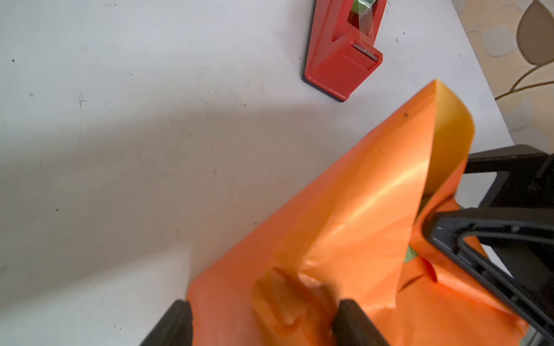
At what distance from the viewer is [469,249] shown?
0.14 meters

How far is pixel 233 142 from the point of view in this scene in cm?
24.2

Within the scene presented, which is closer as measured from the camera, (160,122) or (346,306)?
(346,306)

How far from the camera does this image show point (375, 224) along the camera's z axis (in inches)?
3.77

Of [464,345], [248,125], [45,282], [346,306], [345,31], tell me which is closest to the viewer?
[346,306]

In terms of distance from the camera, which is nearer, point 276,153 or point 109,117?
point 109,117

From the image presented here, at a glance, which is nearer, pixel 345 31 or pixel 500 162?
pixel 500 162

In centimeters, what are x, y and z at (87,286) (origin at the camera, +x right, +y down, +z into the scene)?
(-12.1, 6.7, 16.9)

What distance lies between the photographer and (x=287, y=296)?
0.09 m

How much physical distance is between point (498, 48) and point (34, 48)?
29.74 inches

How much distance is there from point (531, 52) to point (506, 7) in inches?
3.79

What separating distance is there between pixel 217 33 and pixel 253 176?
0.14 m

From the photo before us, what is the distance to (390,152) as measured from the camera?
95 millimetres

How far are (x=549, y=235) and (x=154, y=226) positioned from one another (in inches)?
8.68

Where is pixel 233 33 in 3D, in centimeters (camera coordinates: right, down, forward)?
(-4.5, -13.4, 26.9)

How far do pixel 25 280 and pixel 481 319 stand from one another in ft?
0.80

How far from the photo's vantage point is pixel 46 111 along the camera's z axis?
0.18 m

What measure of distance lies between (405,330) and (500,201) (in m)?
0.12

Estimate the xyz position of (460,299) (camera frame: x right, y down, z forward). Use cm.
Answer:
(8.5, 5.5, 13.1)

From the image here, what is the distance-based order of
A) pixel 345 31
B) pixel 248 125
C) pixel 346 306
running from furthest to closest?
pixel 345 31 > pixel 248 125 > pixel 346 306

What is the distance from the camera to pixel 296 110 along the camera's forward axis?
0.939 ft

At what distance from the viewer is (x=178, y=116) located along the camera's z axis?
0.22 m

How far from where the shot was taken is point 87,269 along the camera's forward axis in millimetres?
171
